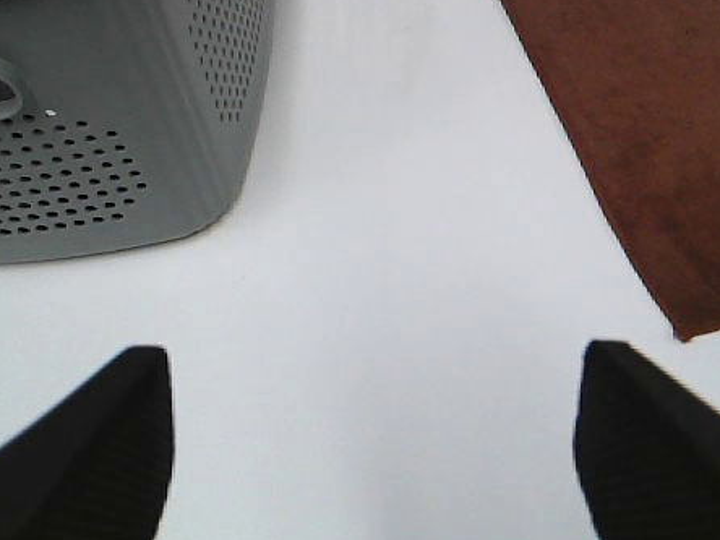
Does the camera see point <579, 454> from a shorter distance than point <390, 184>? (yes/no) Yes.
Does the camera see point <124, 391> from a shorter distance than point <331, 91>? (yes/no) Yes.
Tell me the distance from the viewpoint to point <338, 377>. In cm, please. 40.5cm.
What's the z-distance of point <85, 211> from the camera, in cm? 42.9cm.
